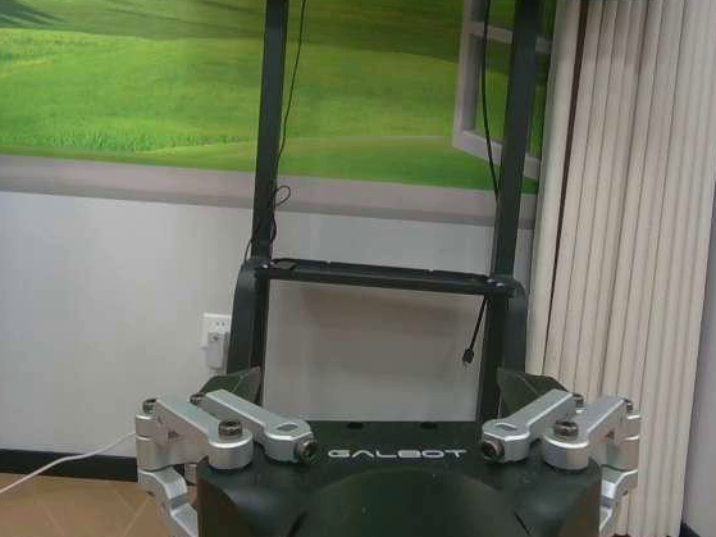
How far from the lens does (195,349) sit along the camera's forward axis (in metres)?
1.220

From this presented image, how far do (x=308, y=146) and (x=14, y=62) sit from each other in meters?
0.698

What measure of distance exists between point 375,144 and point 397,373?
21.96 inches

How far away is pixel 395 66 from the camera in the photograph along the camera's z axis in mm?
1159

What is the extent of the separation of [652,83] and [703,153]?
18.3 centimetres

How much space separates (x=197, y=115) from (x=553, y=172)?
0.810 m

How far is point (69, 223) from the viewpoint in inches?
46.32

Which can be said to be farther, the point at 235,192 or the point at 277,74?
the point at 235,192

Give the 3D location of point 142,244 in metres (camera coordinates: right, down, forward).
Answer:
(-0.512, -0.058, 1.188)

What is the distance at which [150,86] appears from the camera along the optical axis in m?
1.148

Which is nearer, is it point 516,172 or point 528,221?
point 516,172

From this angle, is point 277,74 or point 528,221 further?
point 528,221

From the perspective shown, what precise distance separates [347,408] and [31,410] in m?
0.778

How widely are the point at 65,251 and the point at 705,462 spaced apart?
60.17 inches

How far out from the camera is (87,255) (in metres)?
1.186

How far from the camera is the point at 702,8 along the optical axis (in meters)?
1.024

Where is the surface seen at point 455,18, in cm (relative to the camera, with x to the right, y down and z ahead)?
(22.5, -57.9, 115.1)

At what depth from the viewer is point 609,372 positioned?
43.14 inches

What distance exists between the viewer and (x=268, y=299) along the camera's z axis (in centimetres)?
112.2

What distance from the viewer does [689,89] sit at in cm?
103.7

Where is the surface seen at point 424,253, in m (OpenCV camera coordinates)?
(0.160, -0.037, 1.212)
